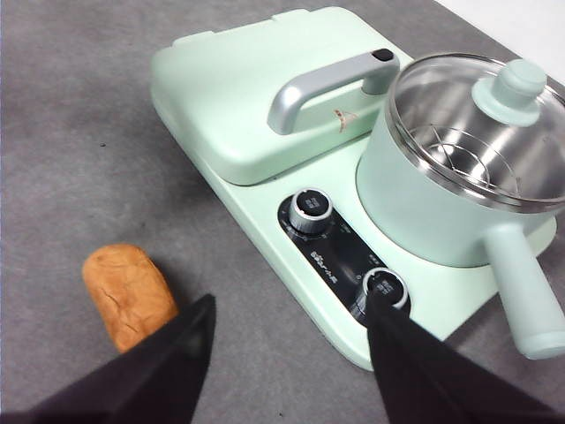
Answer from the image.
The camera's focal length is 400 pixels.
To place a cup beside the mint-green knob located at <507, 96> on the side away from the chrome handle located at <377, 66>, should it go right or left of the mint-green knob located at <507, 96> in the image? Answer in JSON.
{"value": "right"}

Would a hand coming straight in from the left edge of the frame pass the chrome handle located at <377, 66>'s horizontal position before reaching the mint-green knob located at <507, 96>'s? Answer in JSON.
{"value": "yes"}

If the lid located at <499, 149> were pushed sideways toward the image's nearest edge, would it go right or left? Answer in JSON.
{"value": "right"}

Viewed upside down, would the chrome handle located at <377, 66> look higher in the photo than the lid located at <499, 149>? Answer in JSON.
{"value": "no"}

